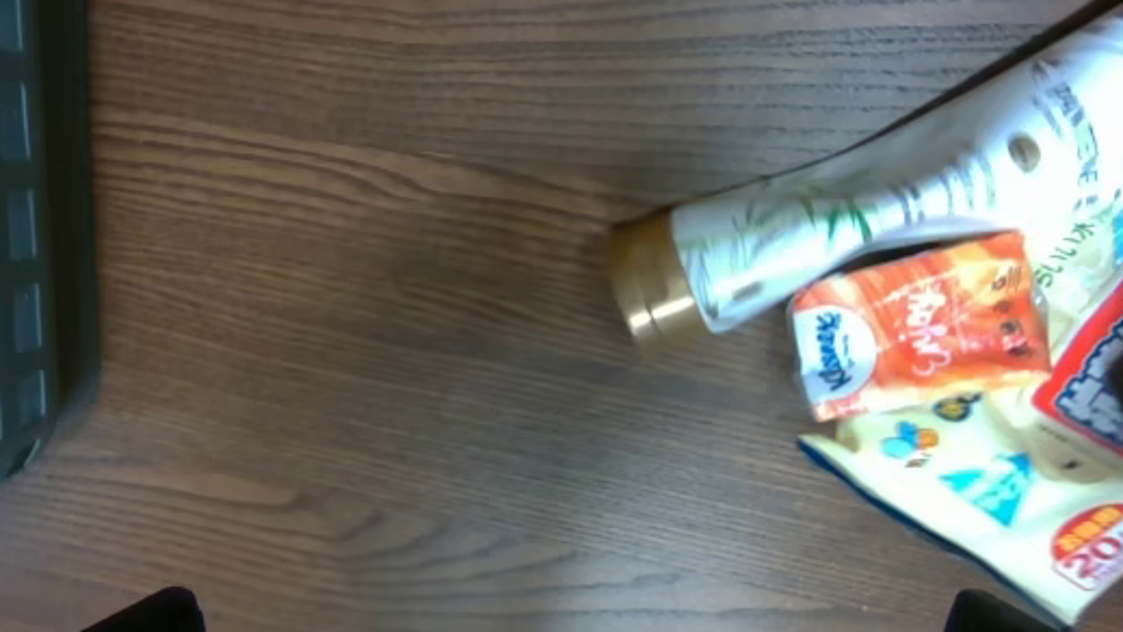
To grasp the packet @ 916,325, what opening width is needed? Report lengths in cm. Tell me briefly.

Around 4.8 cm across.

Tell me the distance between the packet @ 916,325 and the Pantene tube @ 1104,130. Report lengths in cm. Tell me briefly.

Estimated: 7.3 cm.

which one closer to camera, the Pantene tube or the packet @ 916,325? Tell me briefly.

Closer: the Pantene tube

